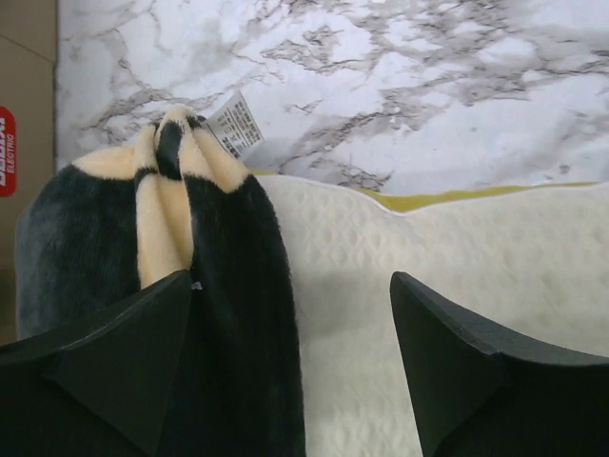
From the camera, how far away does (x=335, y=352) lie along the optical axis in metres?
0.220

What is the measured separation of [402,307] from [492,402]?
0.064 metres

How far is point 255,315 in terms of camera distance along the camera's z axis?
0.181 meters

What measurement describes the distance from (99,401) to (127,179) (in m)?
0.156

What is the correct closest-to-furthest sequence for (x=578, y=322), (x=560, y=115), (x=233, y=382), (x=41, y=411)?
(x=41, y=411), (x=233, y=382), (x=578, y=322), (x=560, y=115)

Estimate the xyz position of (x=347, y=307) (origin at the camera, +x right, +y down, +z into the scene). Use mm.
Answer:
(24, 45, 224)

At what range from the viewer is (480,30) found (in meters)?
0.304

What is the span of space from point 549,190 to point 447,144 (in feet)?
0.351

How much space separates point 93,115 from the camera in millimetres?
381

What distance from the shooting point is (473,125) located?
0.304 m

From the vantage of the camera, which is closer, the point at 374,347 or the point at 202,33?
the point at 374,347

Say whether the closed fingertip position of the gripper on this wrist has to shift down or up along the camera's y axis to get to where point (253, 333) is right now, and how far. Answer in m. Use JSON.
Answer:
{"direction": "down", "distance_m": 0.029}

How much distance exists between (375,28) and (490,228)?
207 millimetres

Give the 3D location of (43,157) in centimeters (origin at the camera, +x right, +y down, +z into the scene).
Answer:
(-26.3, -7.5, 36.7)

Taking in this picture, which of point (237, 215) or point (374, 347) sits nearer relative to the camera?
point (237, 215)

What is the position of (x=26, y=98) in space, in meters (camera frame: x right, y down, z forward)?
(-0.265, -0.127, 0.347)

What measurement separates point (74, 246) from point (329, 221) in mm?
145

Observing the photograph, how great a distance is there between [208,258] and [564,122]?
29.1 centimetres

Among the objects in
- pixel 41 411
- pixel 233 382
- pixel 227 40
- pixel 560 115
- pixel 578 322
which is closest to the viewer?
pixel 41 411

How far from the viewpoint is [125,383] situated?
0.311ft

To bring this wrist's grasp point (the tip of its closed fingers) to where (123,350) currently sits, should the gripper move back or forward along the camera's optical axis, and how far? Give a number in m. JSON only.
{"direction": "back", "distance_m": 0.055}

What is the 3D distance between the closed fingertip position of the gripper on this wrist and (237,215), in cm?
5.5

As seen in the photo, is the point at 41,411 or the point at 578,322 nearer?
the point at 41,411

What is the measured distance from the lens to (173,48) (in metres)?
0.363

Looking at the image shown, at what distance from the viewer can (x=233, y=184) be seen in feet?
0.629

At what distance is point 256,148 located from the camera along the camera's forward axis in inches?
13.54

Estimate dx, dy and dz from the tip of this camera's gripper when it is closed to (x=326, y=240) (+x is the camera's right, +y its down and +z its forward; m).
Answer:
(0.019, -0.014, 0.081)
